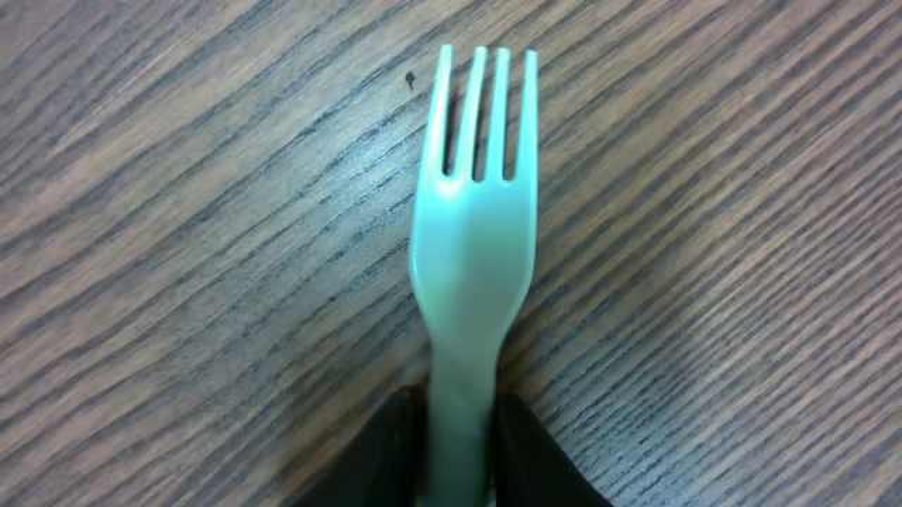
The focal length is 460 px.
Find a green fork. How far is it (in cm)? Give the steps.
Position in the image: (474, 216)
Endpoints: (411, 273), (530, 281)
Apparent size = √((530 - 411)² + (281 - 273)²) = 119 px
Physical size ≈ 2.4 cm
Distance = focal length × physical size / apparent size = 460 × 2.4 / 119 = 9.3 cm
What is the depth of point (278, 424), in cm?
9.9
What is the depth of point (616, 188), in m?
0.098
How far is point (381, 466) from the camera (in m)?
0.065
